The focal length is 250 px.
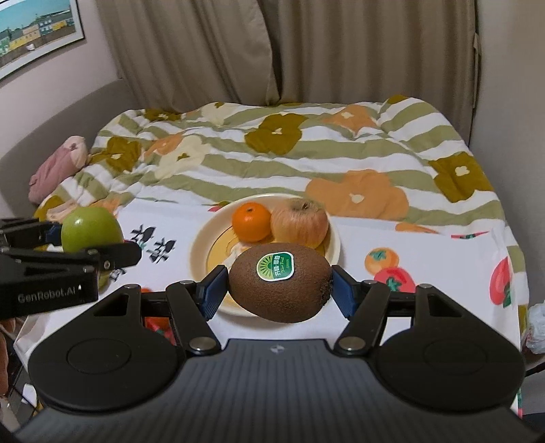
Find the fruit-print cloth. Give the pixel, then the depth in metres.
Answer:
(426, 251), 0.303 metres

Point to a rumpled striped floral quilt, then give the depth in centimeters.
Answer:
(306, 153), 83.4 centimeters

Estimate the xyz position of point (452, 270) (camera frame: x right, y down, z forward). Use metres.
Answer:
(0.235, 0.081, 0.271)

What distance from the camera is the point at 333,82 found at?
3.849 ft

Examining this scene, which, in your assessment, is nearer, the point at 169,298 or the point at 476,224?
the point at 169,298

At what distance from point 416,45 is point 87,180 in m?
1.66

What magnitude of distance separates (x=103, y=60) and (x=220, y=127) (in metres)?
1.13

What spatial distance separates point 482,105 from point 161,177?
1.50 meters

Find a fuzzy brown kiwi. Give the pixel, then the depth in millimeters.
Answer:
[281, 283], 116 millimeters

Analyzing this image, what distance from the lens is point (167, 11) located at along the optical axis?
1017mm

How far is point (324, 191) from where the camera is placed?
2.291 feet

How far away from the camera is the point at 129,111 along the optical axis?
1.25m

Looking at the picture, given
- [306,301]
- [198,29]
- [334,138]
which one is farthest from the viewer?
[198,29]

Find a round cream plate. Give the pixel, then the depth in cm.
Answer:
(201, 248), 34.5 cm

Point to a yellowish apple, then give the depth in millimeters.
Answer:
[299,222], 295 millimeters

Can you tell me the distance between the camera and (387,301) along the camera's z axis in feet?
0.26

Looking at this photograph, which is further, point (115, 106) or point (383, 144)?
point (115, 106)

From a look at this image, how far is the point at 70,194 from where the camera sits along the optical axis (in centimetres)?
84.3

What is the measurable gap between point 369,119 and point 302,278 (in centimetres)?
106.4

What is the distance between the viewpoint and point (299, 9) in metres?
0.94

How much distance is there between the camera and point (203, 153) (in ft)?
3.19

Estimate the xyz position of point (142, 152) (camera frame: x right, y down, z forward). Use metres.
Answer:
(-0.656, -0.279, 1.106)
